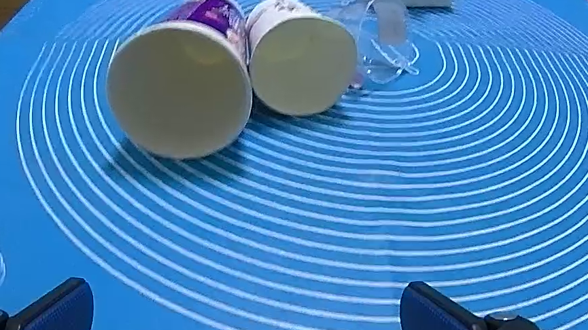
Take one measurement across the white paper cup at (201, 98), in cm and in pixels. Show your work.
Physical span ≈ 7.9 cm
Opposite edges: (151, 25), (231, 142)
Span in pixels = √((231 − 151)² + (142 − 25)²) = 142 px
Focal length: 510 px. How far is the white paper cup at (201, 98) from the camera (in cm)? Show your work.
Depth = focal length × physical span / span in pixels = 510 × 7.9 / 142 = 28.4 cm
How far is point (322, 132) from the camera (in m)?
0.315
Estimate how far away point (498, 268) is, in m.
0.228
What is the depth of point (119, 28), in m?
0.439
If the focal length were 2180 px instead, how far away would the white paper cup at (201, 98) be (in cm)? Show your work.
Depth = focal length × physical span / span in pixels = 2180 × 7.9 / 142 = 121.3 cm
